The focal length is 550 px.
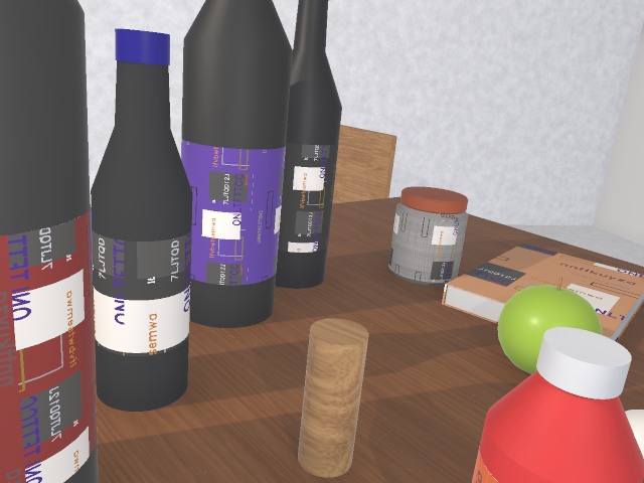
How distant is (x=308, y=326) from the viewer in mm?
497

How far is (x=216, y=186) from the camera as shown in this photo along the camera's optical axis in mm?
441

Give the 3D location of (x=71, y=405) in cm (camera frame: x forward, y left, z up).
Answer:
(23.5, 10.6, -6.9)

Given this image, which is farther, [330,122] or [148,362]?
[330,122]

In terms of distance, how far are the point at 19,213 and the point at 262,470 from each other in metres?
0.199

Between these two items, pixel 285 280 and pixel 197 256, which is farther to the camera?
pixel 285 280

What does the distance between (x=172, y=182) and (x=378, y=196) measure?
2369 mm

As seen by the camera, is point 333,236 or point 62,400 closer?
point 62,400

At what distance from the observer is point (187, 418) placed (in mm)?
354

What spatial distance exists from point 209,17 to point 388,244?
0.426 meters

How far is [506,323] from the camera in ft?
1.441

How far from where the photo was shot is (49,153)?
7.82 inches

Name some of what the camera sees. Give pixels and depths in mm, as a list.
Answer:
- bottle [141, 237]: 322 mm
- jar [429, 235]: 602 mm
- cylinder [332, 395]: 299 mm

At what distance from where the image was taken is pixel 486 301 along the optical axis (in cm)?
54.7

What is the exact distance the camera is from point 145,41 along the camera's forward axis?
304mm

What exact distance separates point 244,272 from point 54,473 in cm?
24.9

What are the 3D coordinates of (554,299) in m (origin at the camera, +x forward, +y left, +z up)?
(0.424, -0.178, -0.044)

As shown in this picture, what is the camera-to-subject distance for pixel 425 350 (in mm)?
474
